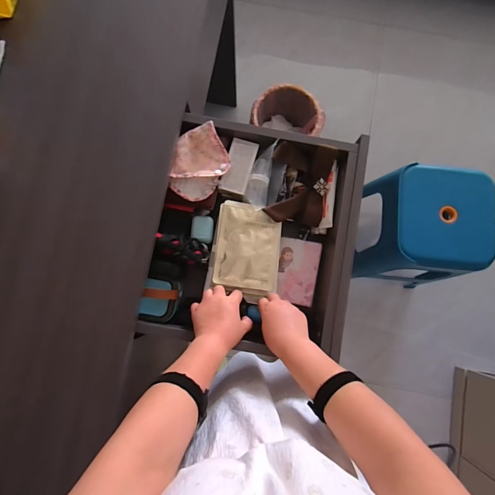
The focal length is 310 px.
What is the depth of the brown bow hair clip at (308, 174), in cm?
61.5
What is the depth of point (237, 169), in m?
0.614
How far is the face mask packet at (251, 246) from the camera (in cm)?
60.2
